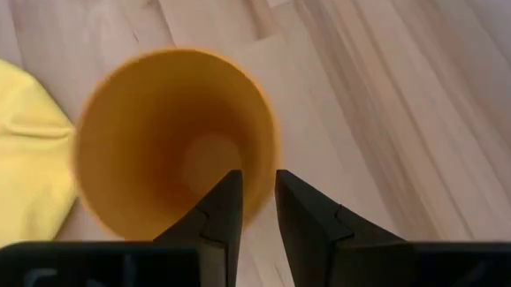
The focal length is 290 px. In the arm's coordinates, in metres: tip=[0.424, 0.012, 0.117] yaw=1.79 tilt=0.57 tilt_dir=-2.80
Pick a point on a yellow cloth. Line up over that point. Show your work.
Yellow cloth: at (14, 192)
Going straight down, the gripper lands at: (260, 186)
Error right in the picture ≈ -0.184 m
Error up in the picture ≈ -0.005 m
Picture right, in the arm's axes = (cos(yaw), sin(yaw)) = (cos(1.79), sin(1.79)) = (-0.217, 0.976)
Picture up, in the arm's axes = (-sin(yaw), cos(yaw)) = (-0.976, -0.217)
Move = error right · picture right + error up · picture up = -0.184 · (-0.217, 0.976) + (-0.005) · (-0.976, -0.217) = (0.045, -0.178) m
New position = tip + move = (0.424, 0.012) + (0.045, -0.178) = (0.469, -0.166) m
Length of the move = √(0.045² + (-0.178)²) = 0.184 m
Lined up before moving (within 0.02 m)? 0.184 ≥ 0.02, so no
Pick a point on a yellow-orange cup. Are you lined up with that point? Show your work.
Yellow-orange cup: at (201, 132)
Going straight down, the gripper lands at: (260, 186)
Error right in the picture ≈ -0.044 m
Error up in the picture ≈ 0.040 m
Picture right, in the arm's axes = (cos(yaw), sin(yaw)) = (cos(1.79), sin(1.79)) = (-0.217, 0.976)
Picture up, in the arm's axes = (-sin(yaw), cos(yaw)) = (-0.976, -0.217)
Move = error right · picture right + error up · picture up = -0.044 · (-0.217, 0.976) + 0.040 · (-0.976, -0.217) = (-0.029, -0.052) m
New position = tip + move = (0.424, 0.012) + (-0.029, -0.052) = (0.395, -0.040) m
Length of the move = √((-0.029)² + (-0.052)²) = 0.060 m
Lined up (within 0.02 m)? 0.060 ≥ 0.02, so no
